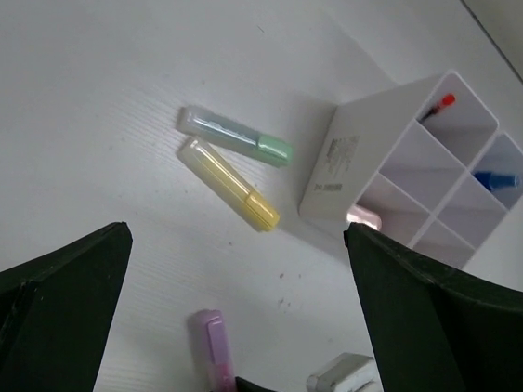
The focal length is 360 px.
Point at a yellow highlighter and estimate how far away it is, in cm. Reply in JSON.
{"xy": [201, 158], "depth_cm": 32.1}
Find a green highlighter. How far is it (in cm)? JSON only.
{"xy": [215, 129], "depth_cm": 32.4}
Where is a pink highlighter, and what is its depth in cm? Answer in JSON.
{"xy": [219, 367], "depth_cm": 32.6}
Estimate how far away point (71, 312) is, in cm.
10.2
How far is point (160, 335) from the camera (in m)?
0.310
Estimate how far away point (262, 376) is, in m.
0.364
